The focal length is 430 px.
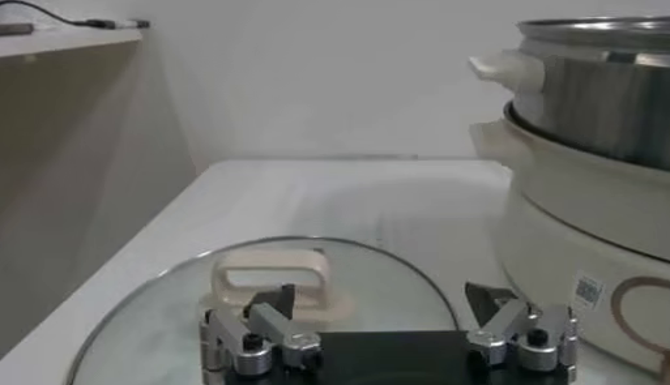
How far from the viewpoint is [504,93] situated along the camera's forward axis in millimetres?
638

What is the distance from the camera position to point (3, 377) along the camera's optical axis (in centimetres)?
31.7

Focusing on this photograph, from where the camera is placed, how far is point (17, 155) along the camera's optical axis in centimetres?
77.4

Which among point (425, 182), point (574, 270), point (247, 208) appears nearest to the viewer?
point (574, 270)

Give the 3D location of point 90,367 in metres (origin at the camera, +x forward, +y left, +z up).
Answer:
(0.317, 0.175, -0.126)

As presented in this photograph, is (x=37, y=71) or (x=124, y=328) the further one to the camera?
(x=37, y=71)

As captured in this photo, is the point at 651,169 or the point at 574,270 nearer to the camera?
the point at 651,169

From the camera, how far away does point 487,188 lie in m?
0.58

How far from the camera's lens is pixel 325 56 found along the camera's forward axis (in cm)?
65.0

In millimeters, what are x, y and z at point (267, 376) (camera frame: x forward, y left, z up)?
(146, 23, -62)

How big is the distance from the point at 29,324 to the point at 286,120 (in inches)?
28.85

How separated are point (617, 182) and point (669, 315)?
9.0 centimetres

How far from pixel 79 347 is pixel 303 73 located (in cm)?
46.9

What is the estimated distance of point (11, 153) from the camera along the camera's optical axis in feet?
2.54

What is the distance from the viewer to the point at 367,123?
68.4 centimetres

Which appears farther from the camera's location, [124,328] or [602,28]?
[124,328]

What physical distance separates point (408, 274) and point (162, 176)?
1.730ft

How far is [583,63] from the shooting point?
25.3 cm

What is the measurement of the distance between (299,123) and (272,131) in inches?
1.89

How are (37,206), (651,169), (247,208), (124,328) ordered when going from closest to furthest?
(651,169), (124,328), (247,208), (37,206)

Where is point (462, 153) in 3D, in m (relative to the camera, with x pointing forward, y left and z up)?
(0.686, -0.208, 0.064)

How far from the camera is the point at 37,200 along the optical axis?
808 millimetres

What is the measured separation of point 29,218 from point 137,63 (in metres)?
0.39
